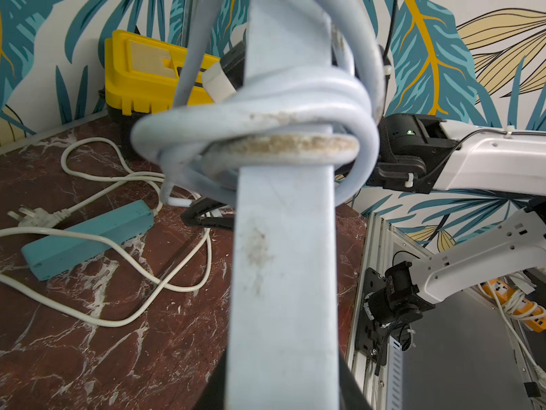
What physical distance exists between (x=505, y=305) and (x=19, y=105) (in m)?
1.31

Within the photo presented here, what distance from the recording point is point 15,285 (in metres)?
0.31

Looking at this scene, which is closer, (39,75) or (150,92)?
(150,92)

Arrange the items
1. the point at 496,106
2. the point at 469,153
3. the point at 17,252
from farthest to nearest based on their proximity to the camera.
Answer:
the point at 496,106 → the point at 17,252 → the point at 469,153

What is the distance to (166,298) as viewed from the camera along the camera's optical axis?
1.255 ft

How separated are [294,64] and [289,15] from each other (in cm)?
1.5

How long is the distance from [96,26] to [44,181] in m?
0.30

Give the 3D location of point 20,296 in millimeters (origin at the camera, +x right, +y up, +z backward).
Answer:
(-338, -115, -319)

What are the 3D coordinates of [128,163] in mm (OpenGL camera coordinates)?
(-306, 83, -499)

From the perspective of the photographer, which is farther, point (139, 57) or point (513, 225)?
point (139, 57)

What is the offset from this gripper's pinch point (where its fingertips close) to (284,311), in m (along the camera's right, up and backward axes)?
(-0.001, 0.026, 0.039)

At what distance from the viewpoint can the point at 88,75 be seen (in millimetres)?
501

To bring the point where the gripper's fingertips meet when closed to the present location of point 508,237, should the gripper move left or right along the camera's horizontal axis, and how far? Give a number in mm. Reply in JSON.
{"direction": "right", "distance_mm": 332}

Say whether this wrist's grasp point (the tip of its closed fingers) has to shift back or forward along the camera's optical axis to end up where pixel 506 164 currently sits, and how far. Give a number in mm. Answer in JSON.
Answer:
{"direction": "forward", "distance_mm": 135}

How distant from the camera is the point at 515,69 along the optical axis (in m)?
0.43

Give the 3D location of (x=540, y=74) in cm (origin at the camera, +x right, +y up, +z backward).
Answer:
(51.8, 23.6, -42.4)

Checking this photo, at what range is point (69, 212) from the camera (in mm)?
382

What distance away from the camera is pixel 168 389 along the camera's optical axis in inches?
12.69

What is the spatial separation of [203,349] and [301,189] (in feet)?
1.28

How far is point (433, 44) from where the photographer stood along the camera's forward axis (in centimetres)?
46.4

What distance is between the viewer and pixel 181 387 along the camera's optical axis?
1.077ft

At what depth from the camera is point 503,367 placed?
1.937ft

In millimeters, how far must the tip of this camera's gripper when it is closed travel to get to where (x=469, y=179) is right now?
272

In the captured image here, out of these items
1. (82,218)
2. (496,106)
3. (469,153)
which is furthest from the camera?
(496,106)

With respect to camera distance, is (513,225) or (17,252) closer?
(513,225)

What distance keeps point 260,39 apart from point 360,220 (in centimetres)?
70.8

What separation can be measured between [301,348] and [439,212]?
2.583 feet
